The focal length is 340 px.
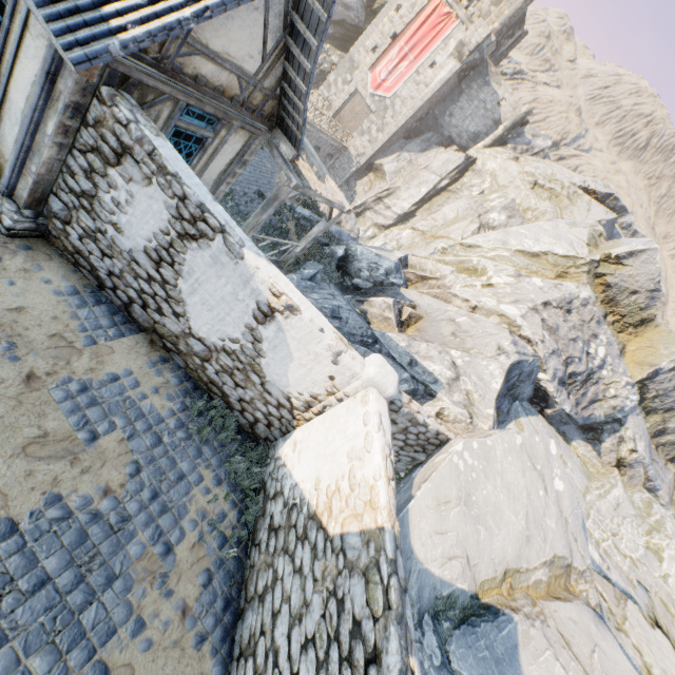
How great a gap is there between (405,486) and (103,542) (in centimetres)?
497

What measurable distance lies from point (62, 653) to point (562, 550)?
7840 mm

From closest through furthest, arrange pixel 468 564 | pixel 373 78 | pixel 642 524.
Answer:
1. pixel 468 564
2. pixel 642 524
3. pixel 373 78

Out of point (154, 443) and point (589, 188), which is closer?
point (154, 443)

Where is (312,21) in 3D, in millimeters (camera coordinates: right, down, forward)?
(-407, -5184, 5539)

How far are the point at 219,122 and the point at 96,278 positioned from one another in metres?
3.81

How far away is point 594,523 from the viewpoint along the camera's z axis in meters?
9.77

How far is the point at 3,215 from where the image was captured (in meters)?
5.50

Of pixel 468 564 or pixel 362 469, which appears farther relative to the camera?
pixel 468 564

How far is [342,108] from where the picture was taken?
115ft

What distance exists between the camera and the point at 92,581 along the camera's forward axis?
4227mm

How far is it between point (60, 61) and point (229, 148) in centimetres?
323

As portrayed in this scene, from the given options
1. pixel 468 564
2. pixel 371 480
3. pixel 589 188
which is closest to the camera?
pixel 371 480

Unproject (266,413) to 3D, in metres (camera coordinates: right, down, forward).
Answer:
(-1.43, 1.53, 6.77)

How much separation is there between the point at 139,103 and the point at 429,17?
36.4 m

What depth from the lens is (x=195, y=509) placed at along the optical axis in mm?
5574

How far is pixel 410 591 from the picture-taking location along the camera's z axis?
4711mm

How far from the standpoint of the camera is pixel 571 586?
20.8ft

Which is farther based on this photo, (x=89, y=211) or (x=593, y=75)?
(x=593, y=75)

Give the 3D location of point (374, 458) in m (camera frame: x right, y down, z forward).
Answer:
(0.55, 1.77, 4.96)

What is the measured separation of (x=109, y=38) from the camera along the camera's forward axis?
3.91 metres

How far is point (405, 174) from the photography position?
3356 centimetres

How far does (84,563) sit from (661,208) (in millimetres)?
108541
